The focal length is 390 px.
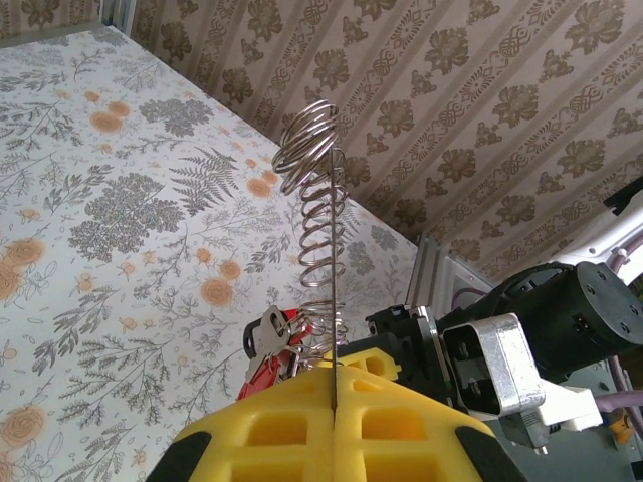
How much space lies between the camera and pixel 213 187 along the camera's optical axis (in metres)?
0.592

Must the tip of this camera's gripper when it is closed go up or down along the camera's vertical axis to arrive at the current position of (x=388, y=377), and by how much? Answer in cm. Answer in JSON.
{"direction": "down", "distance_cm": 3.9}

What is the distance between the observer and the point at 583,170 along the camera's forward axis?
0.646 m

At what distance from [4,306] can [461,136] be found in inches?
26.33

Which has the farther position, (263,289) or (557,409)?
(263,289)

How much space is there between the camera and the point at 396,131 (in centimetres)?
70.8

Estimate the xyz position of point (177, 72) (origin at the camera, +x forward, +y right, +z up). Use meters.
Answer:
(0.775, -0.294, 0.337)

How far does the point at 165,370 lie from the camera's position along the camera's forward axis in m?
0.402

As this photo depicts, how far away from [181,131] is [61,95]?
165 millimetres

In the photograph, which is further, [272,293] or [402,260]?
[402,260]

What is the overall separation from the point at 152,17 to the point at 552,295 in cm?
82.1

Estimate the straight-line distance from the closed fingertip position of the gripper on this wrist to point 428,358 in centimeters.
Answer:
14.6

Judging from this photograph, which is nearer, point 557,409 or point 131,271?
point 557,409

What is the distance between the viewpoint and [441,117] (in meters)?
0.671

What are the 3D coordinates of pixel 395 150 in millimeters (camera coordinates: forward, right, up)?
(729, 131, 171)

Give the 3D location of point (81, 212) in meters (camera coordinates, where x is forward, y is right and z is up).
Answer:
(0.460, -0.288, 0.035)

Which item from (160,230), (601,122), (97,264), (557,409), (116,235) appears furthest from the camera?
(601,122)

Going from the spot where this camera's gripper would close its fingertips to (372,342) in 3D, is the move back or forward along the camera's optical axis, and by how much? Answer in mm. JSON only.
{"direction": "forward", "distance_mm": 128}

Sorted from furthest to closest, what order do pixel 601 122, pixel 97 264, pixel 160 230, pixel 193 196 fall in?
1. pixel 601 122
2. pixel 193 196
3. pixel 160 230
4. pixel 97 264

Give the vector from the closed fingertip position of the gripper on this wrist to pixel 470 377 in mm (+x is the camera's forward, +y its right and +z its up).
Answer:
(101, 71, -33)

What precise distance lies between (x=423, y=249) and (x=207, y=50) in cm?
56.5

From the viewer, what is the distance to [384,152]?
739 millimetres

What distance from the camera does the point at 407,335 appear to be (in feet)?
0.777

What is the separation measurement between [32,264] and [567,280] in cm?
47.6

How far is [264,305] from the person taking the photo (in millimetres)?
511

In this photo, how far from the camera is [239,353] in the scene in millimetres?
454

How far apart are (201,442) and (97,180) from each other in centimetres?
52.5
